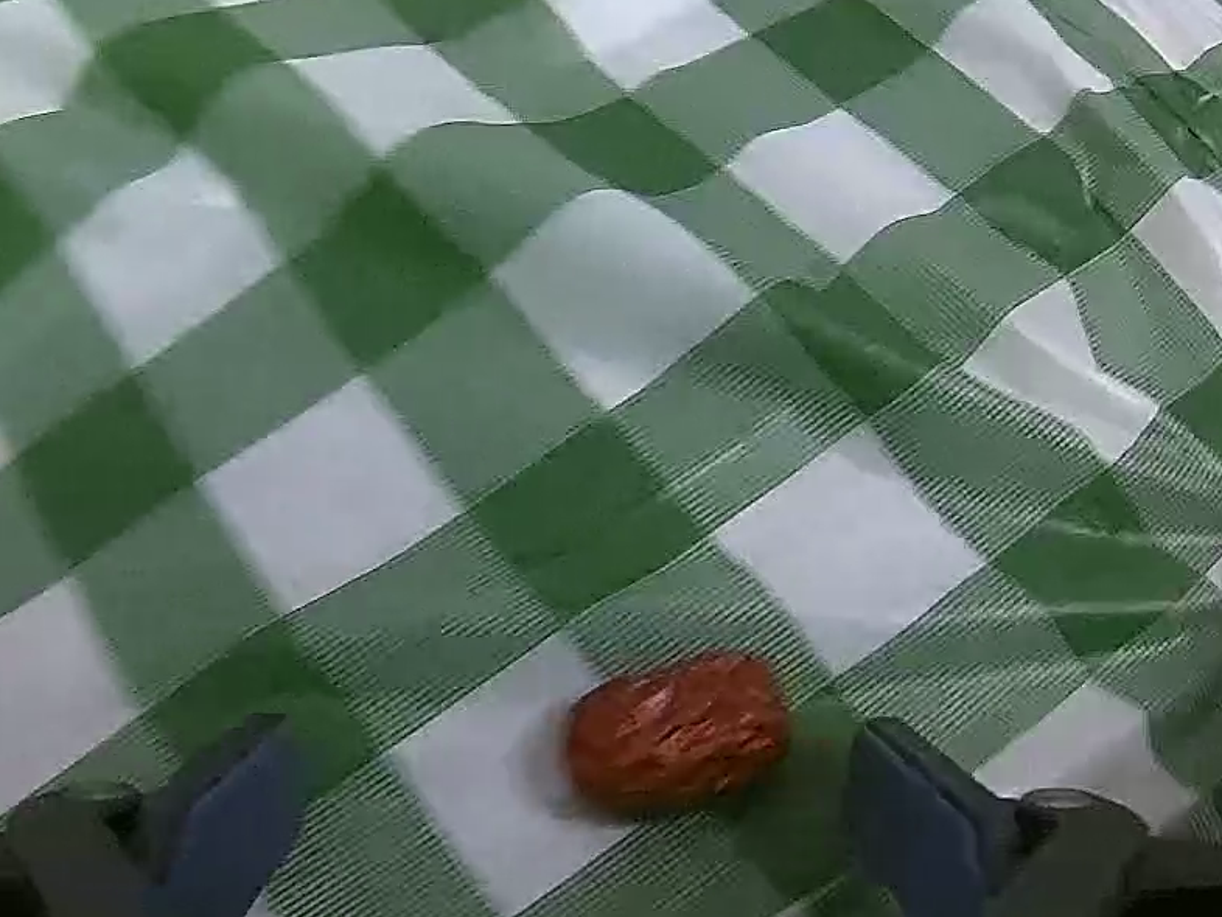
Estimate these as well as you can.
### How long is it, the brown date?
Measured end to end, the brown date is approximately 1.2 inches.

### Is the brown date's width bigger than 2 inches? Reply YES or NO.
NO

